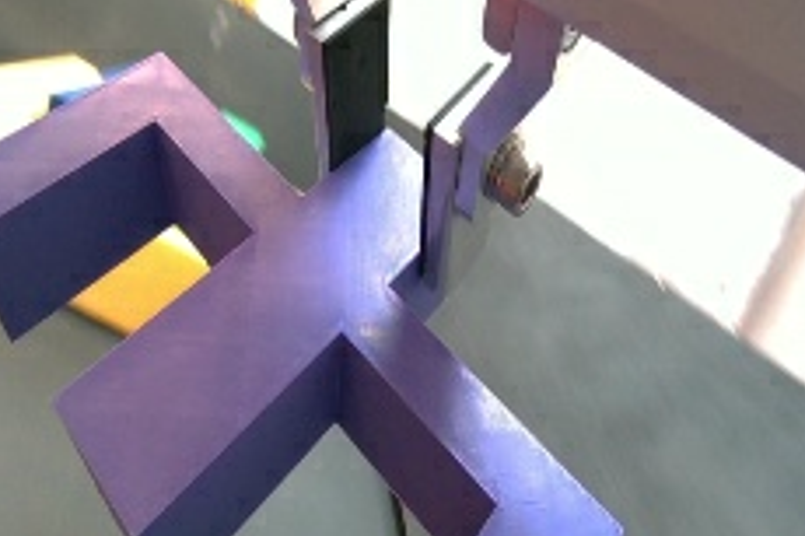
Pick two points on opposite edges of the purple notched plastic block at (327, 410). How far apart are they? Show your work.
Real span ≈ 6.9 cm
Edge pixels: (124, 527), (443, 344)
Apparent span = √((443 - 124)² + (527 - 344)²) = 368 px
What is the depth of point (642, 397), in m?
0.302
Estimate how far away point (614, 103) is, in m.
0.650
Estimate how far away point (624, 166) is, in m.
0.668
